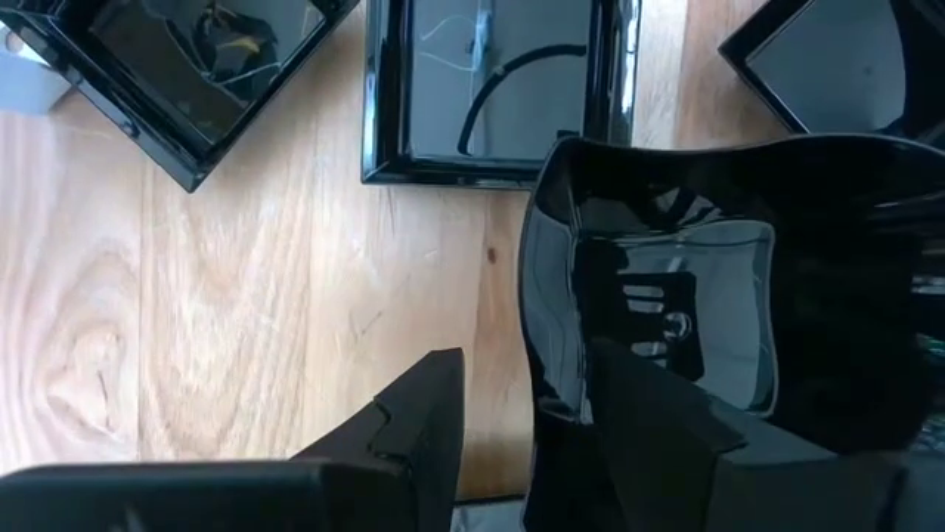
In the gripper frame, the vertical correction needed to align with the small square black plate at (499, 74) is 0.061 m up.
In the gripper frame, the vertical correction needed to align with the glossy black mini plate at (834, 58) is 0.065 m up.
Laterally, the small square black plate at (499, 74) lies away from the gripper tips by 0.005 m left.
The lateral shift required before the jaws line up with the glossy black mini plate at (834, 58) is 0.081 m right.
